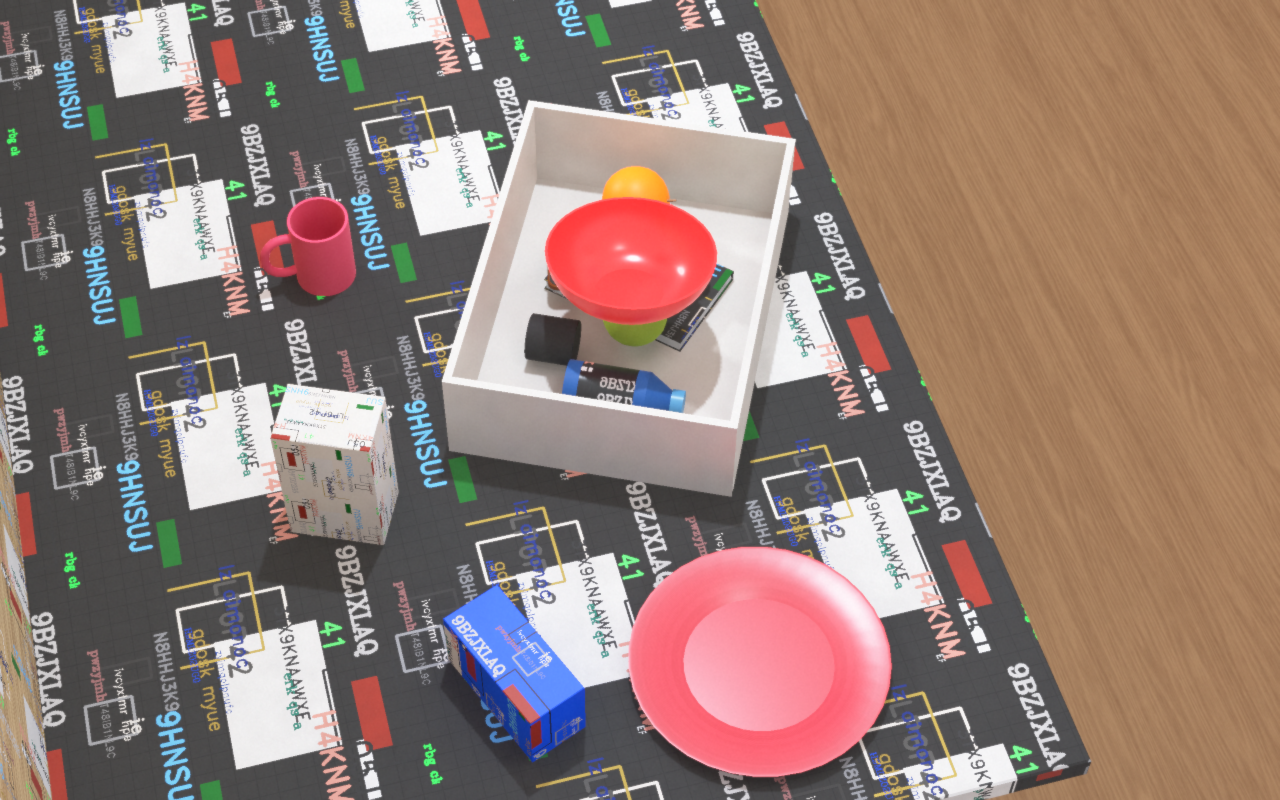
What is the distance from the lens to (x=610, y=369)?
88.09 inches

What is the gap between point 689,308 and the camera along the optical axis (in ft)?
7.675

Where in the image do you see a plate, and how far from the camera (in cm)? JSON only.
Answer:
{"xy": [759, 661], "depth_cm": 209.4}

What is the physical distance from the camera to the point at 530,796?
6.594 ft

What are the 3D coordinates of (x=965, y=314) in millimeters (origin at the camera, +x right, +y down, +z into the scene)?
(520, -137, 3425)

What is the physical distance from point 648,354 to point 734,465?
206mm

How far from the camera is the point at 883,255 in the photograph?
137.69 inches

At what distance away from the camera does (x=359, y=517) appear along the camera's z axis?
2139 mm

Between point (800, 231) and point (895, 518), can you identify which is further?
point (800, 231)

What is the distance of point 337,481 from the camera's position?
2.093 metres

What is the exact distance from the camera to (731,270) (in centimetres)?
237.2

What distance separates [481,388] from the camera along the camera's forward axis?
2.146 metres

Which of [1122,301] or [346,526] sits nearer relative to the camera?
[346,526]

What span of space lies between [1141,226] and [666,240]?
1.492 metres

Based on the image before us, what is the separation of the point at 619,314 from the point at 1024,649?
522 millimetres

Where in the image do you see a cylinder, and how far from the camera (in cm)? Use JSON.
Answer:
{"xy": [552, 339], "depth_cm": 227.4}

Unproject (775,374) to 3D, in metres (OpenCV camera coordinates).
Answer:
(0.146, -0.027, 2.310)

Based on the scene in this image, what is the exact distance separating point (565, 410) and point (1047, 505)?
1.269m

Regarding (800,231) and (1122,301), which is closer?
(800,231)
